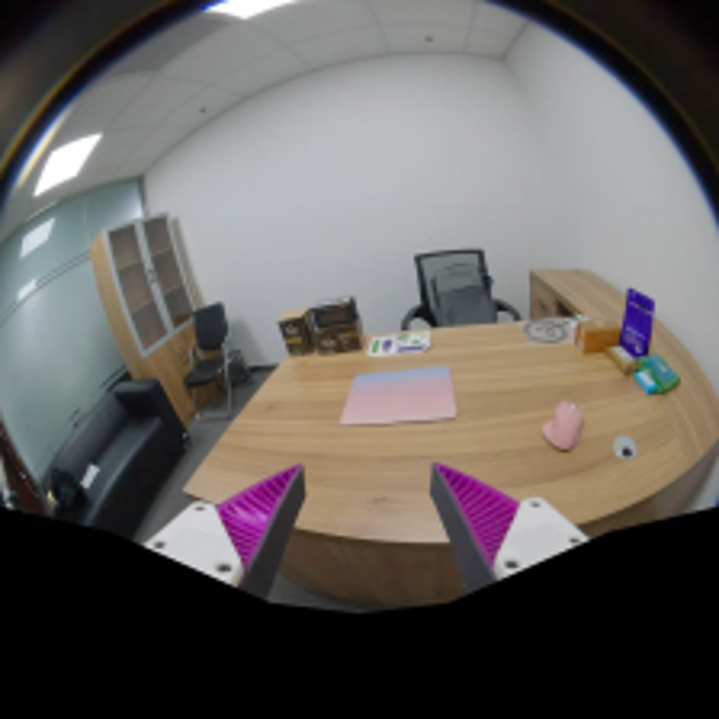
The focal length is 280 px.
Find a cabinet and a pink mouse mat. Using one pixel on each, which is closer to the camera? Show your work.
Cabinet: pixel (146, 284), depth ≈ 175.6 cm
Pink mouse mat: pixel (399, 399), depth ≈ 65.8 cm
Compare the depths: 65.8 < 175.6
Answer: pink mouse mat
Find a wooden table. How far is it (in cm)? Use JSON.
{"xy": [386, 467], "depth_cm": 48.7}
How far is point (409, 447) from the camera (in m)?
0.518
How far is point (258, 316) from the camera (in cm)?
240.6
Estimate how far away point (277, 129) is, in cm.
154.4
